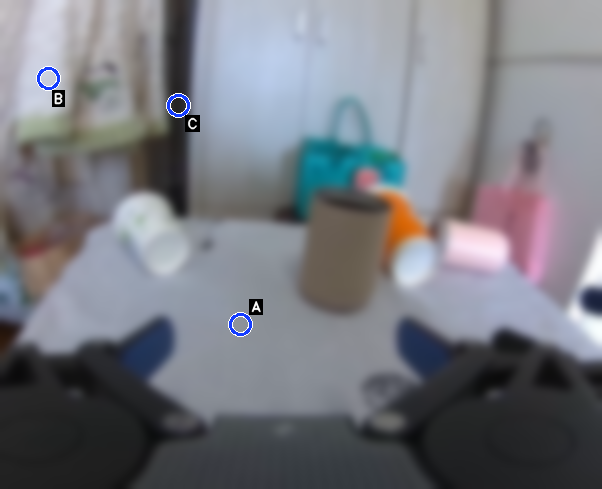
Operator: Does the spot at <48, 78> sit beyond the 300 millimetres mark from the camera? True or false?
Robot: True.
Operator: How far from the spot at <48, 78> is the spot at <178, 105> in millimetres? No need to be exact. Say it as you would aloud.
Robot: Five hundred thirty-six millimetres.
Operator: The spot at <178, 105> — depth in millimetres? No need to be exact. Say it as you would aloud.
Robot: Nine hundred seventy-six millimetres.
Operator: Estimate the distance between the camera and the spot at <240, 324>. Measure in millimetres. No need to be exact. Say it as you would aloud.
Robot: Two hundred ninety millimetres.
